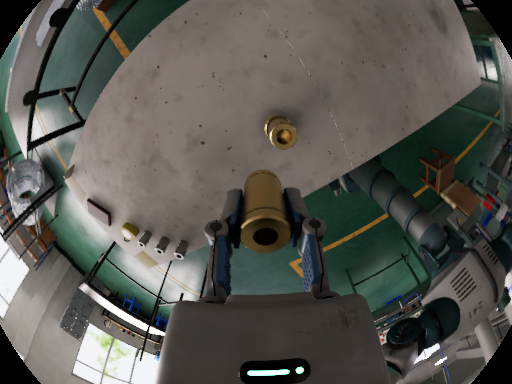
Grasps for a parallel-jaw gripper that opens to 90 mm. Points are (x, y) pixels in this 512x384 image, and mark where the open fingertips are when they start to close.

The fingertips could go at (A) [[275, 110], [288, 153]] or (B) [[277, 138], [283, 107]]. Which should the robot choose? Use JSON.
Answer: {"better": "A", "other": "finger_hits_object"}

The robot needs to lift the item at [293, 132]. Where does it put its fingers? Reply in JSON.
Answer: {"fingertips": [[266, 143], [296, 122]]}

